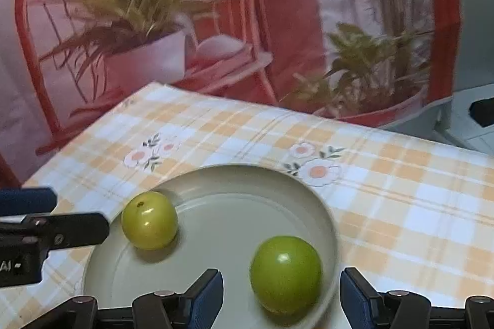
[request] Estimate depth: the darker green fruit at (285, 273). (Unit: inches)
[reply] about 8.7 inches
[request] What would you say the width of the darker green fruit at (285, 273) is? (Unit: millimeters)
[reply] about 45 millimeters
